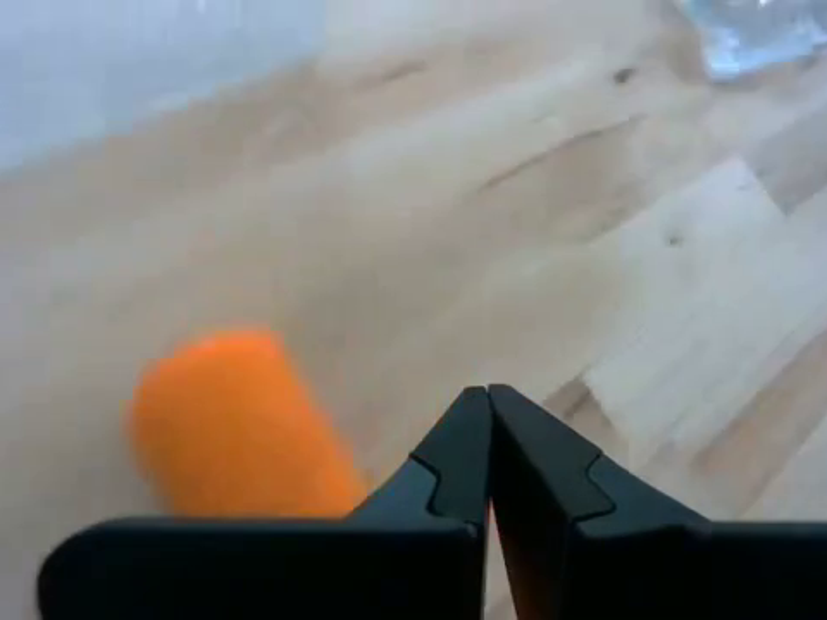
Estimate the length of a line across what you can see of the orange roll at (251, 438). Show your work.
True size ≈ 5.0 cm
Opposite edges: (161, 495), (312, 400)
Size in pixels = sqrt((312 - 161)^2 + (495 - 400)^2) = 178 px
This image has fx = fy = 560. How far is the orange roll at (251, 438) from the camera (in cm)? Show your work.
Depth = focal length * true size / size in pixels = 560 * 5.0 / 178 = 15.7 cm
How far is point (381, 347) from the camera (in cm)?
20.7
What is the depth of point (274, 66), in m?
0.23
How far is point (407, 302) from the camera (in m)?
0.22
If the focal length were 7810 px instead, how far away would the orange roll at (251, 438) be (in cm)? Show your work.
Depth = focal length * true size / size in pixels = 7810 * 5.0 / 178 = 219.4 cm
